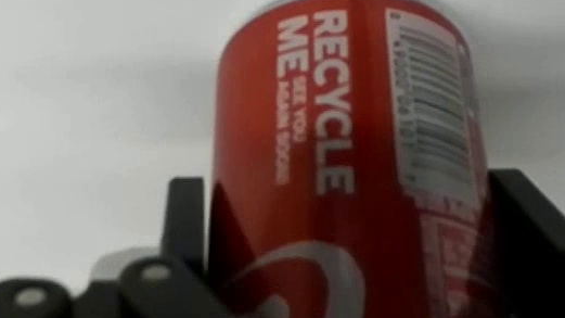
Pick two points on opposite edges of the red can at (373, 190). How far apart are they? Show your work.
Real span: about 5.2 cm
Endpoints: (211, 208), (485, 178)
Apparent span = sqrt((485 - 211)^2 + (208 - 178)^2) = 276 px
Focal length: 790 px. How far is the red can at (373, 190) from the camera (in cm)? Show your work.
Distance from the camera = focal length * real span / apparent span = 790 * 5.2 / 276 = 14.9 cm
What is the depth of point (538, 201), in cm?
14.5
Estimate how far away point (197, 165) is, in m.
0.234
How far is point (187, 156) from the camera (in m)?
0.231
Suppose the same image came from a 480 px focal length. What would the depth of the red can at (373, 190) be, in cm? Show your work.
Distance from the camera = focal length * real span / apparent span = 480 * 5.2 / 276 = 9.0 cm
